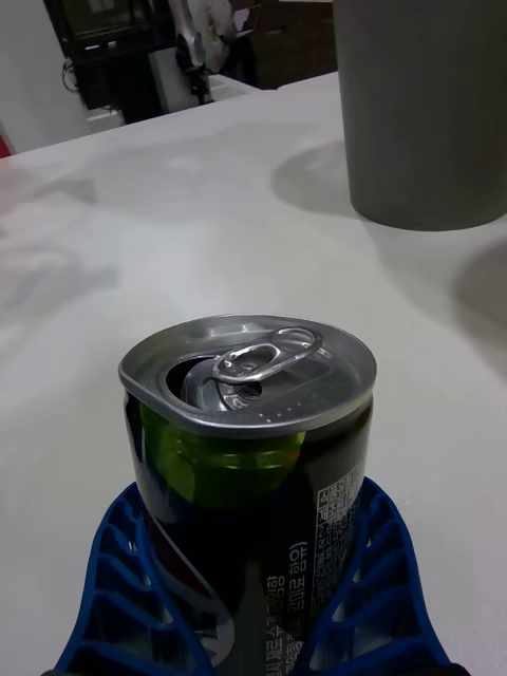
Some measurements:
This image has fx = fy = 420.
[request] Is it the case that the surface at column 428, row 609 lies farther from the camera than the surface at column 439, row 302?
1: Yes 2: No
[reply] 2
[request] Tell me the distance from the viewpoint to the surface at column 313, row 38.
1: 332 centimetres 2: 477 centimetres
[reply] 1
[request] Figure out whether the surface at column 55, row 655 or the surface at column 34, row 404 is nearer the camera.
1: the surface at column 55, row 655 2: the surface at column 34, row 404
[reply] 1
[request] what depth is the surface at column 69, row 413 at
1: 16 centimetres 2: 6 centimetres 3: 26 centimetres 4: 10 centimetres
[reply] 3
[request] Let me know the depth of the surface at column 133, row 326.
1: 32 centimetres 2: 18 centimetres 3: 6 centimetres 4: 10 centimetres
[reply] 1
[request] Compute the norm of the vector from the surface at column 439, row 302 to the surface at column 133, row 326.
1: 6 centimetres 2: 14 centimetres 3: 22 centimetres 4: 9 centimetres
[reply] 3
